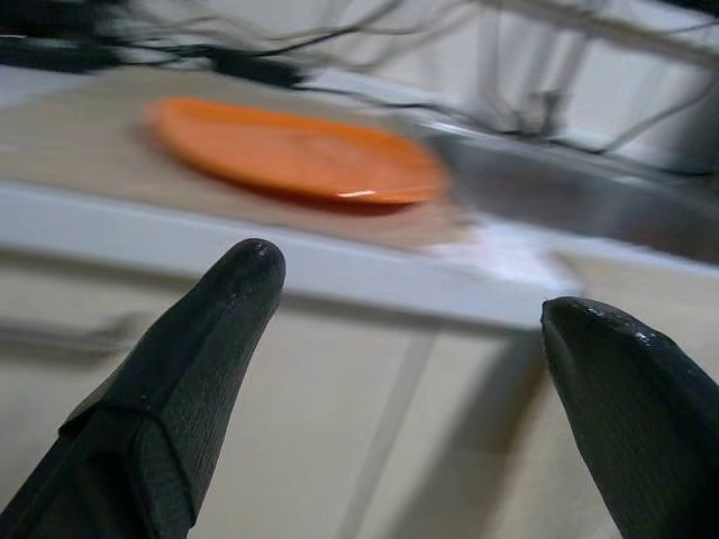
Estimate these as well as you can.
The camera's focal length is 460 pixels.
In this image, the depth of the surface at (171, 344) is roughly 66 mm.
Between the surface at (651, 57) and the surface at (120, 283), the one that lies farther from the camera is the surface at (651, 57).
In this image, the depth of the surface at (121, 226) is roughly 238 mm.
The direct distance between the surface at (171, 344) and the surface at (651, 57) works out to 953 mm.
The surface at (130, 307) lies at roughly 277 mm from the camera.
